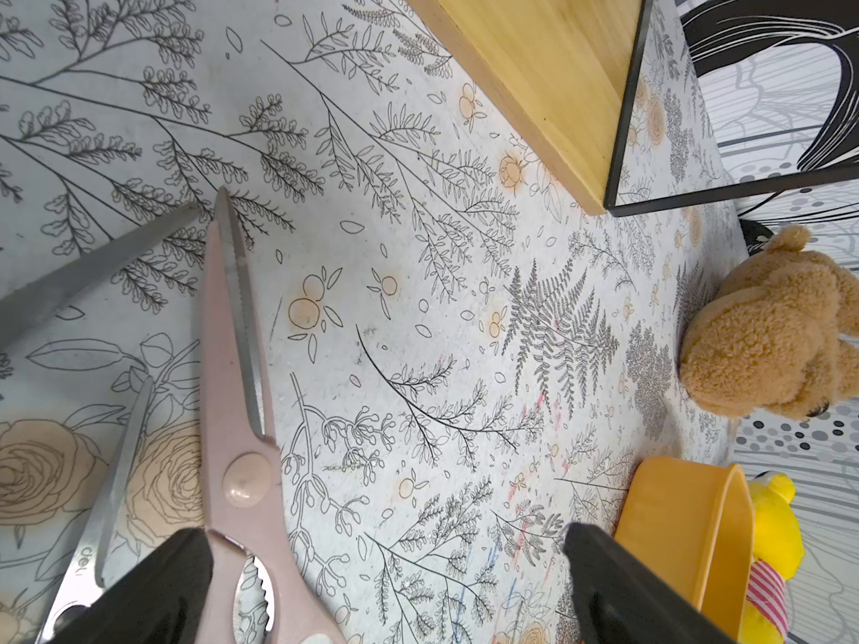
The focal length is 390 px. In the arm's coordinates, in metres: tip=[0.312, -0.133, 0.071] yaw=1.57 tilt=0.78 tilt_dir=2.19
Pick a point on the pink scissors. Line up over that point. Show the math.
Pink scissors: at (242, 456)
Spot straight below the gripper: (285, 470)
Gap right in the picture ≈ -0.015 m
Gap up in the picture ≈ 0.008 m
Picture right, in the arm's axes = (cos(yaw), sin(yaw)) = (cos(1.57), sin(1.57)) = (0.001, 1.000)
Picture up, in the arm's axes = (-sin(yaw), cos(yaw)) = (-1.000, 0.001)
Move = gap right * picture right + gap up * picture up = -0.015 * (0.001, 1.000) + 0.008 * (-1.000, 0.001) = (-0.008, -0.015) m
Target = tip + move = (0.312, -0.133) + (-0.008, -0.015) = (0.304, -0.148) m
Length of the move = sqrt((-0.008)^2 + (-0.015)^2) = 0.017 m
Lined up to begin with (within 0.02 m)? 0.017 < 0.02, so yes
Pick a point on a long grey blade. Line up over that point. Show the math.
Long grey blade: at (238, 277)
Spot straight below the gripper: (285, 470)
Gap right in the picture ≈ -0.014 m
Gap up in the picture ≈ 0.063 m
Picture right, in the arm's axes = (cos(yaw), sin(yaw)) = (cos(1.57), sin(1.57)) = (0.001, 1.000)
Picture up, in the arm's axes = (-sin(yaw), cos(yaw)) = (-1.000, 0.001)
Move = gap right * picture right + gap up * picture up = -0.014 * (0.001, 1.000) + 0.063 * (-1.000, 0.001) = (-0.063, -0.014) m
Target = tip + move = (0.312, -0.133) + (-0.063, -0.014) = (0.249, -0.147) m
Length of the move = sqrt((-0.063)^2 + (-0.014)^2) = 0.065 m
Lined up to begin with (within 0.02 m)? 0.065 >= 0.02, so no
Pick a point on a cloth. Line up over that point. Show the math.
Cloth: at (474, 320)
Spot straight below the gripper: (285, 470)
Gap right in the picture ≈ 0.110 m
Gap up in the picture ≈ 0.046 m
Picture right, in the arm's axes = (cos(yaw), sin(yaw)) = (cos(1.57), sin(1.57)) = (0.001, 1.000)
Picture up, in the arm's axes = (-sin(yaw), cos(yaw)) = (-1.000, 0.001)
Move = gap right * picture right + gap up * picture up = 0.110 * (0.001, 1.000) + 0.046 * (-1.000, 0.001) = (-0.046, 0.110) m
Target = tip + move = (0.312, -0.133) + (-0.046, 0.110) = (0.266, -0.023) m
Length of the move = sqrt((-0.046)^2 + 0.110^2) = 0.119 m
Lined up to begin with (within 0.02 m)? 0.119 >= 0.02, so no
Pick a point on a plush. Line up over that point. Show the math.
Plush: at (767, 356)
Spot straight below the gripper: (285, 470)
Gap right in the picture ≈ 0.427 m
Gap up in the picture ≈ 0.009 m
Picture right, in the arm's axes = (cos(yaw), sin(yaw)) = (cos(1.57), sin(1.57)) = (0.001, 1.000)
Picture up, in the arm's axes = (-sin(yaw), cos(yaw)) = (-1.000, 0.001)
Move = gap right * picture right + gap up * picture up = 0.427 * (0.001, 1.000) + 0.009 * (-1.000, 0.001) = (-0.009, 0.427) m
Target = tip + move = (0.312, -0.133) + (-0.009, 0.427) = (0.303, 0.294) m
Length of the move = sqrt((-0.009)^2 + 0.427^2) = 0.427 m
Lined up to begin with (within 0.02 m)? 0.427 >= 0.02, so no
